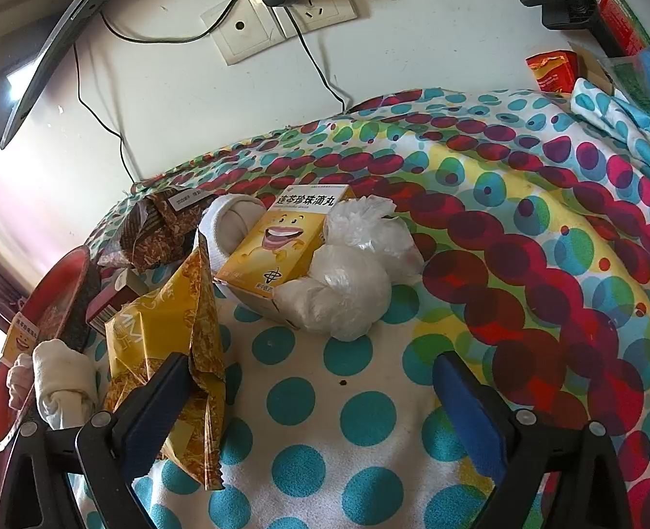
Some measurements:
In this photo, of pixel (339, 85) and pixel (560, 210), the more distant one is pixel (339, 85).
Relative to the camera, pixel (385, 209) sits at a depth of 13.2cm.
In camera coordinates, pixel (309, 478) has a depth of 10.0cm.
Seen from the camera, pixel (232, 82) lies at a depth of 32.0cm.
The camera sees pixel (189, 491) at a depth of 10.5cm.
